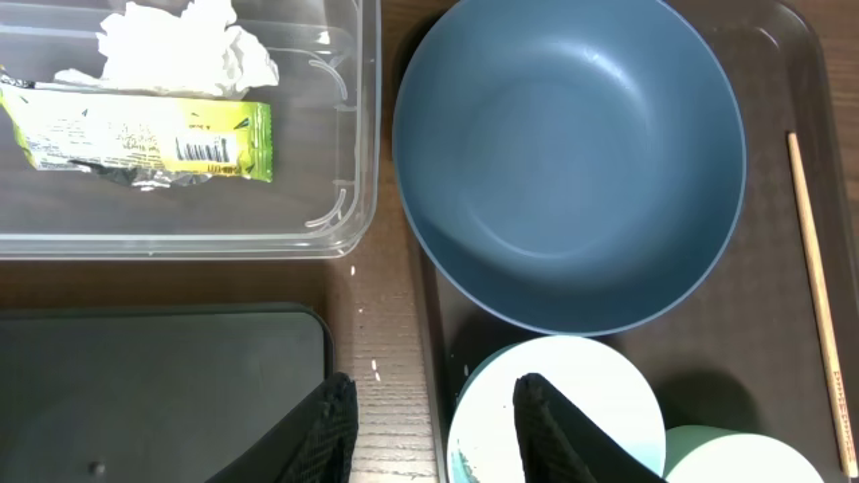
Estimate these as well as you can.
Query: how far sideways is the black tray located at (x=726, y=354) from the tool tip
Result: right 0.201 m
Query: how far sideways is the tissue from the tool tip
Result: left 0.127 m
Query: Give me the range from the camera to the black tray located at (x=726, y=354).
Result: about 0.295 m
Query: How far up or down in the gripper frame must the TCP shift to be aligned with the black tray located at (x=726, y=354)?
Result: down 0.127 m
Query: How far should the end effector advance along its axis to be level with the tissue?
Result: about 0.172 m
